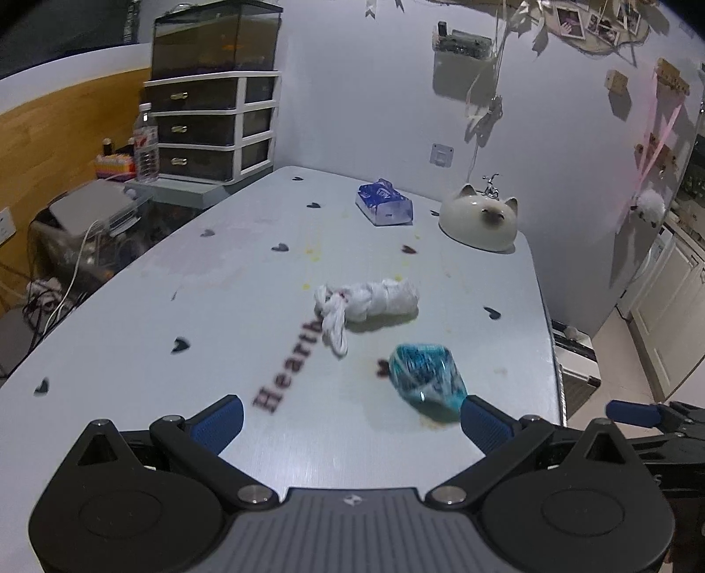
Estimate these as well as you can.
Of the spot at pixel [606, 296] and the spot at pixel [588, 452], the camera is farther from the spot at pixel [606, 296].
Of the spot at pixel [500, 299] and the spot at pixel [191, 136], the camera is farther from the spot at pixel [191, 136].
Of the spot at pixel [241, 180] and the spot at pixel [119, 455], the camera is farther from the spot at pixel [241, 180].
